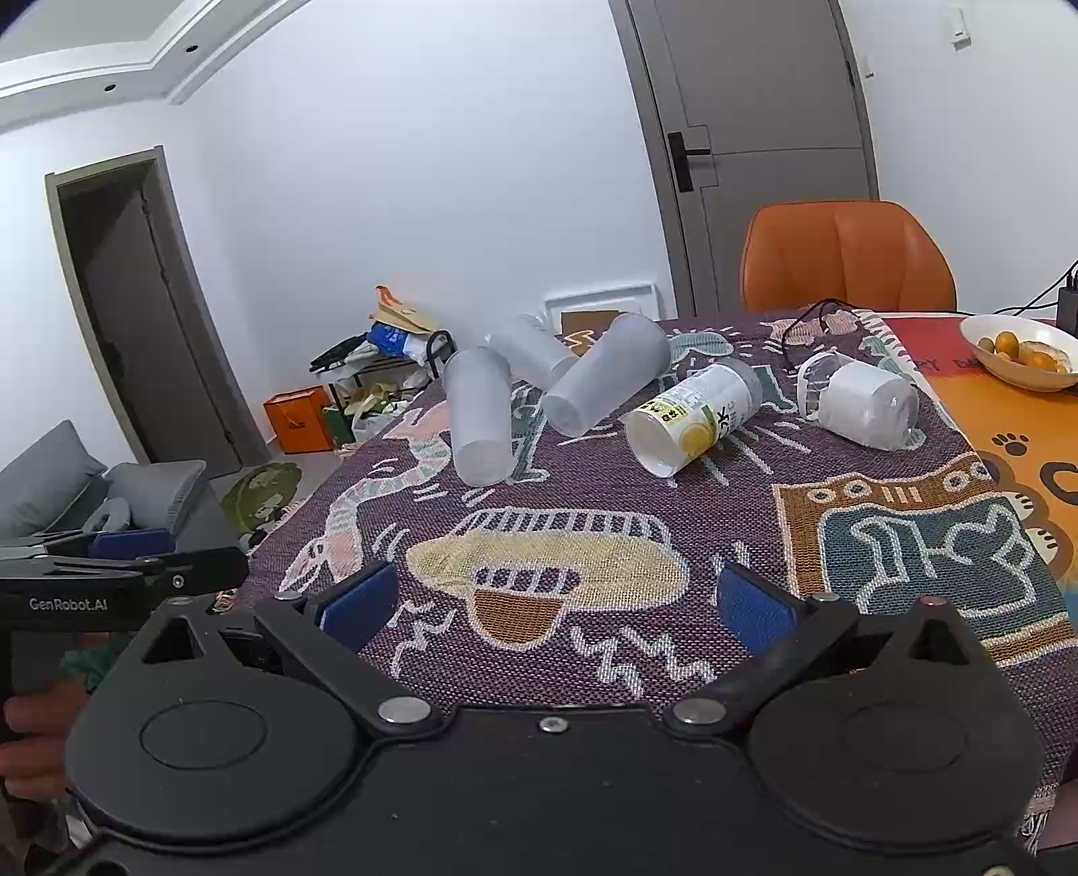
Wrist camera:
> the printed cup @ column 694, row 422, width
5.8 centimeters
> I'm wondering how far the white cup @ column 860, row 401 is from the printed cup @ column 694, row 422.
14.1 centimeters
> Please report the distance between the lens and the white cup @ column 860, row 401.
34.9 centimeters
